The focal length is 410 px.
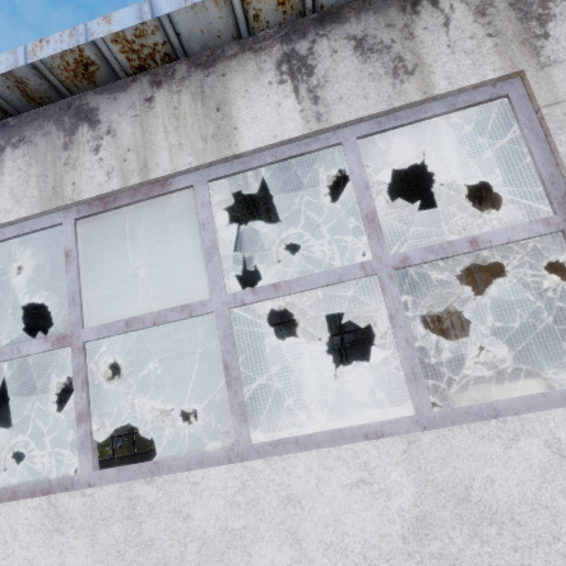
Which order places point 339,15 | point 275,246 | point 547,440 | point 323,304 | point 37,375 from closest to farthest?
1. point 547,440
2. point 339,15
3. point 275,246
4. point 323,304
5. point 37,375

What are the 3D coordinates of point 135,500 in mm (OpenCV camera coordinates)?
(-926, 1367, 2365)

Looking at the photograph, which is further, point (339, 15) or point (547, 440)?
point (339, 15)

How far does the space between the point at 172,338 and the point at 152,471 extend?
11.7 m

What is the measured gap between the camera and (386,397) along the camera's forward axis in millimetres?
17643

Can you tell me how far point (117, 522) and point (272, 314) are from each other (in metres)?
11.1

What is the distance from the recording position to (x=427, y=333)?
37.3 ft

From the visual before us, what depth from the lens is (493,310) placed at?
23.0 ft

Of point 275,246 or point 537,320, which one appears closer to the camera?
point 537,320

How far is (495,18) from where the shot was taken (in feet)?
10.1

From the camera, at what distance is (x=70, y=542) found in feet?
7.63

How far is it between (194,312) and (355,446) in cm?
135

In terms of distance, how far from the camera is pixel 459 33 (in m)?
3.09

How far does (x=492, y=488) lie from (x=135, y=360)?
14725mm

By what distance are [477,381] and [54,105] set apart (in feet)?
27.5

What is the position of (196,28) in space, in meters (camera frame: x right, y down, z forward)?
(-0.65, -1.85, 3.17)

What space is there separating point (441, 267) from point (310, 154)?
6891mm

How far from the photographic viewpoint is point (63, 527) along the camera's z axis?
7.75 ft

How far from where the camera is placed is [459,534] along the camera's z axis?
2125 mm

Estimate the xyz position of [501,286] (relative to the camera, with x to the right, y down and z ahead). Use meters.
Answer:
(3.31, 0.09, 6.57)

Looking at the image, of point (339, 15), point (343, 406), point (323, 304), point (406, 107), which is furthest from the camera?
point (343, 406)

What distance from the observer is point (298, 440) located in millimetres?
2425

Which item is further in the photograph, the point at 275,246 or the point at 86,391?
the point at 275,246
